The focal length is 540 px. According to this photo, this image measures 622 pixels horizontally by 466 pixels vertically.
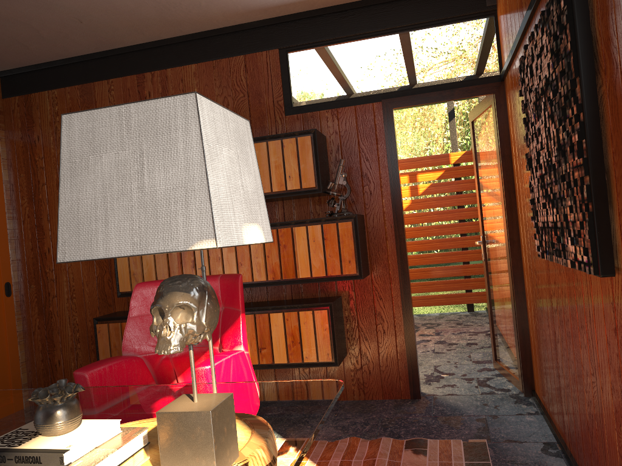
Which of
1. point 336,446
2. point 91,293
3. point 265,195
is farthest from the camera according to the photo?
point 91,293

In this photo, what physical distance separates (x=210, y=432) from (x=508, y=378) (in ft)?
10.0

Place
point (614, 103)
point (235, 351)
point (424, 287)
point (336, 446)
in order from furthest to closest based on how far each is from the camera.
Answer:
point (424, 287), point (336, 446), point (235, 351), point (614, 103)

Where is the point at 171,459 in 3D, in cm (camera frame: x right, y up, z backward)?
(-28, -45, -108)

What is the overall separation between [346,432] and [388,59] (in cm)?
230

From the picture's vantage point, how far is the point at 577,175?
5.11ft

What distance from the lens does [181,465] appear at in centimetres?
107

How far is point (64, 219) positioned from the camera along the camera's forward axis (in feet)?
3.22

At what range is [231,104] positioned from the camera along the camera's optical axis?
12.1 feet

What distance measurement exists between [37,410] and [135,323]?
1330mm

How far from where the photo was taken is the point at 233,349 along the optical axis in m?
2.38

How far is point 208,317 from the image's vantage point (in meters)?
1.09

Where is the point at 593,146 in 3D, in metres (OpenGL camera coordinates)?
(0.77, 0.24, -1.48)

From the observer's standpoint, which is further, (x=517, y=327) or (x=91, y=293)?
(x=91, y=293)

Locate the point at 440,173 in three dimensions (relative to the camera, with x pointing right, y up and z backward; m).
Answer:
(1.56, 0.73, -6.53)

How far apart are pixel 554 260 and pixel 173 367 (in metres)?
1.76

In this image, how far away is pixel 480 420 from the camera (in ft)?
9.70

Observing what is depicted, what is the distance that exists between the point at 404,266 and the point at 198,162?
8.70 ft

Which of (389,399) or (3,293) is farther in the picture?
(3,293)

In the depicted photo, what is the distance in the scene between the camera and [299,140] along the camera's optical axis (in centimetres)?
326

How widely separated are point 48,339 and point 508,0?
3.84 metres

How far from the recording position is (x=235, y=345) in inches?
93.0

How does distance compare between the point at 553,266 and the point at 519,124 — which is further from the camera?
the point at 519,124
